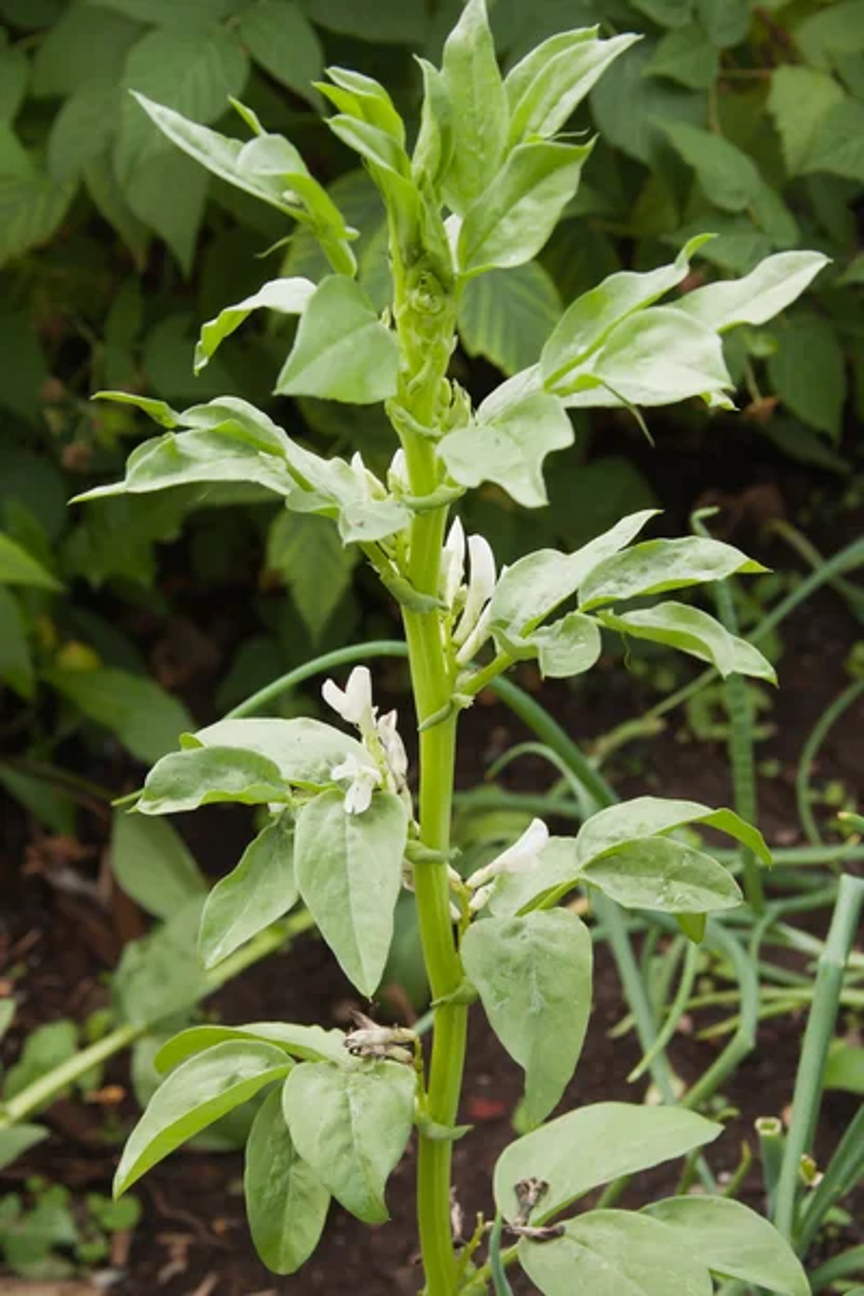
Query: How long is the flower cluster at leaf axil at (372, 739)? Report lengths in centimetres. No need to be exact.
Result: 4
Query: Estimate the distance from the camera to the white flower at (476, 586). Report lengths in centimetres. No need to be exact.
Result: 59
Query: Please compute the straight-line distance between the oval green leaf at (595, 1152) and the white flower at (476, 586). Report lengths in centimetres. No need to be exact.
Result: 16
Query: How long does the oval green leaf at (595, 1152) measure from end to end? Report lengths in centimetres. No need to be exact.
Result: 6
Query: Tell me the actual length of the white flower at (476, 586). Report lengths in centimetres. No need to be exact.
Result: 3
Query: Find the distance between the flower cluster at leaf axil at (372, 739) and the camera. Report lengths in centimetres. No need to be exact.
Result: 60
